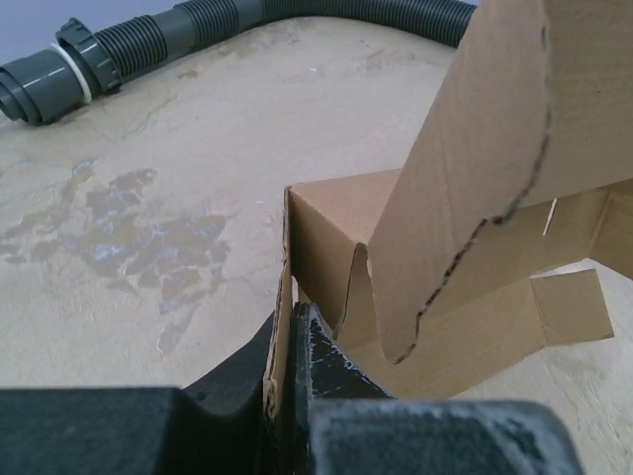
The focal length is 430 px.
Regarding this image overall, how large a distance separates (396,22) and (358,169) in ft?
0.888

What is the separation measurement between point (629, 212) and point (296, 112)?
30.0cm

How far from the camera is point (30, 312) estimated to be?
10.93 inches

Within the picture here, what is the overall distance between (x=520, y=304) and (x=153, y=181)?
11.61 inches

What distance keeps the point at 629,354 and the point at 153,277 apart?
327 millimetres

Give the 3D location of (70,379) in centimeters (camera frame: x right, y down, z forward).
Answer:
(-14.7, 8.5, 25.2)

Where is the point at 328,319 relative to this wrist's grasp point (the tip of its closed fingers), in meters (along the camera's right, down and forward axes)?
(0.011, 0.004, 0.005)

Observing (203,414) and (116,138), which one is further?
(116,138)

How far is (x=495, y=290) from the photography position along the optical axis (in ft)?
0.868

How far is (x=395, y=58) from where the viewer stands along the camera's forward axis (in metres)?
0.500

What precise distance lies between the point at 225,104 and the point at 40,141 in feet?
0.559

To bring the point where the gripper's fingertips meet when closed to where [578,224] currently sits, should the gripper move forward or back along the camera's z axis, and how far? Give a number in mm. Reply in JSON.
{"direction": "forward", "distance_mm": 73}

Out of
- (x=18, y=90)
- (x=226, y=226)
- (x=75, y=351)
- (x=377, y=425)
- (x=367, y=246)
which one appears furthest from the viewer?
(x=18, y=90)

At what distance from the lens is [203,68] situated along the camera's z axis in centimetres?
46.7

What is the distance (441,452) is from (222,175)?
35.1cm

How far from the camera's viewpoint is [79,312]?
0.916ft

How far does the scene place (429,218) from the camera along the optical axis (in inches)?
3.52

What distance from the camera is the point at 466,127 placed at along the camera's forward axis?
7.5 centimetres

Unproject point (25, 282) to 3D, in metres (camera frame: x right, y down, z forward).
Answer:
(-0.200, 0.031, 0.291)

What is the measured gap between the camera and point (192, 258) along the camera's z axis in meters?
0.309

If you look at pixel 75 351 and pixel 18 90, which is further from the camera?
pixel 18 90

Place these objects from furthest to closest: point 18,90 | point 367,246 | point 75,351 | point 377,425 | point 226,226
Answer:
1. point 18,90
2. point 226,226
3. point 75,351
4. point 367,246
5. point 377,425

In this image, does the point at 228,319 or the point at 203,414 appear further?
the point at 228,319

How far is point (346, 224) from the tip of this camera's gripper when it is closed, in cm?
3.6

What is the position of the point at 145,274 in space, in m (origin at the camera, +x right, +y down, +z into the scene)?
(-0.120, 0.026, 0.300)

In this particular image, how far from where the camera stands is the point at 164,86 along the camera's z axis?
0.444m

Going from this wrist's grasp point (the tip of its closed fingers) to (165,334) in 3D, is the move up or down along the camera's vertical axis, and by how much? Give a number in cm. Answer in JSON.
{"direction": "down", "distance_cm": 3.7}
